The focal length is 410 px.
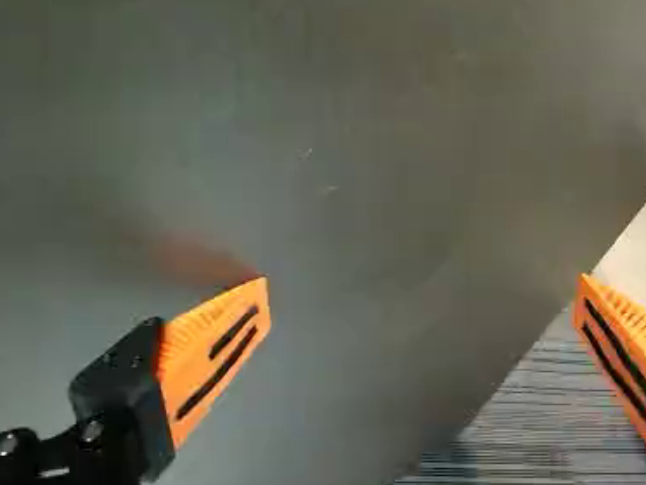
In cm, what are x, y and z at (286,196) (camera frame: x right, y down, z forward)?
(-1.2, -1.7, 15.6)

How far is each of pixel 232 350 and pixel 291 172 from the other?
0.075 meters

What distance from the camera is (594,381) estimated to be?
98.8cm

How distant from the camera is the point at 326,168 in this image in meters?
0.152

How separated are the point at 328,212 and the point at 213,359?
0.066m

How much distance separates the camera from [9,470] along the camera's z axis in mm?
118

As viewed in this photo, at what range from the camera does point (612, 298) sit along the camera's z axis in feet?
0.464

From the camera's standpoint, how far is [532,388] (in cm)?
98.5

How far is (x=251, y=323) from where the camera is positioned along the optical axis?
0.188m

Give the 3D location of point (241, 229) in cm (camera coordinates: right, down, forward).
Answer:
(-2.8, -0.5, 15.9)

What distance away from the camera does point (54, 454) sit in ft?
0.415

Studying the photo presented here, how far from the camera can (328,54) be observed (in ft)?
0.390

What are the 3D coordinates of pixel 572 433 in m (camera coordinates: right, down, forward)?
(0.575, 0.448, 0.919)

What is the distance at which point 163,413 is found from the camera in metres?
0.137
